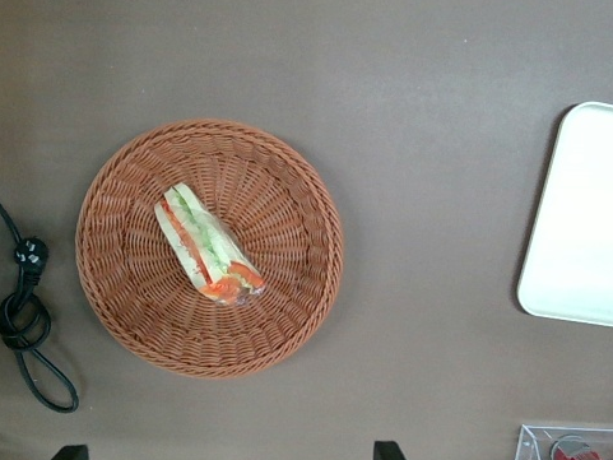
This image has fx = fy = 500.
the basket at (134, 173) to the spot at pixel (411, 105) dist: 0.327 m.
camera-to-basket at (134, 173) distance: 0.554 m.
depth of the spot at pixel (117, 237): 0.562 m.
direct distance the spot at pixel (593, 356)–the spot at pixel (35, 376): 0.723 m.
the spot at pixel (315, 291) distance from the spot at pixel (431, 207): 0.176 m.
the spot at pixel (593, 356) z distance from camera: 0.643 m.
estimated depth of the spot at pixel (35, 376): 0.611 m.
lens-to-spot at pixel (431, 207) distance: 0.606 m.
